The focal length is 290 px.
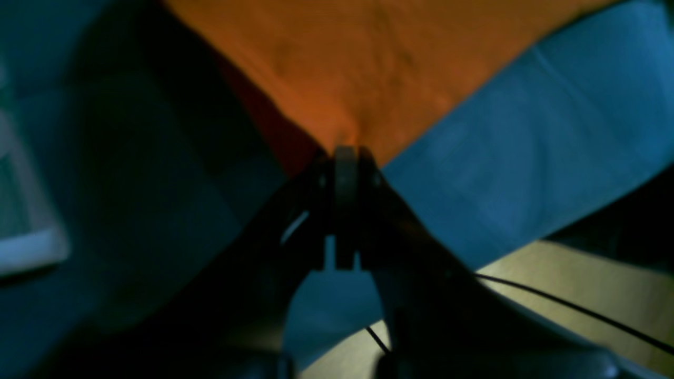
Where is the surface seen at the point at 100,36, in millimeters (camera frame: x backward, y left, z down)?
(-126, 108, -70)

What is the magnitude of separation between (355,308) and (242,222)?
8.1 centimetres

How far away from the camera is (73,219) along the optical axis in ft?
0.42

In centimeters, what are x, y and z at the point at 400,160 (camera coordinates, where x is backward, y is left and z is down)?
(-17.3, -3.5, -1.9)

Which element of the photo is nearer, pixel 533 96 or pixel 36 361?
pixel 36 361

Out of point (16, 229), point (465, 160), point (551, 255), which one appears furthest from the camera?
point (551, 255)

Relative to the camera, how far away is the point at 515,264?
47.40 inches

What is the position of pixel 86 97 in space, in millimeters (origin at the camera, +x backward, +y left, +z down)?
(-125, 114, -42)

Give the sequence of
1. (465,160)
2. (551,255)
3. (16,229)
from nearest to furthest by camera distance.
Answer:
(16,229) < (465,160) < (551,255)

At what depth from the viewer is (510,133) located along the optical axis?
0.631ft

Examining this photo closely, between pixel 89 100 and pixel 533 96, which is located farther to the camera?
pixel 533 96

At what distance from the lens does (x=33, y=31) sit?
4.65 inches

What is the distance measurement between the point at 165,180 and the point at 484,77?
0.19 meters

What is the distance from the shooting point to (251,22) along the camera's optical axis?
0.14 m

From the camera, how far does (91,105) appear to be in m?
0.13

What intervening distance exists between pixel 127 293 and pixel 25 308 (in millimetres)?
41

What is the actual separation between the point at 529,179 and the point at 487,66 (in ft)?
0.27

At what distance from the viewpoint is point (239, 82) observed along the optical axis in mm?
141

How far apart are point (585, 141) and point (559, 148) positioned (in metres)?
0.03

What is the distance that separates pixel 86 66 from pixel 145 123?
33 mm

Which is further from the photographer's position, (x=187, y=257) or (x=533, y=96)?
(x=533, y=96)

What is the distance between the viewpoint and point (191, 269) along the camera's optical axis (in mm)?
141

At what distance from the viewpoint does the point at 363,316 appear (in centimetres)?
16.7
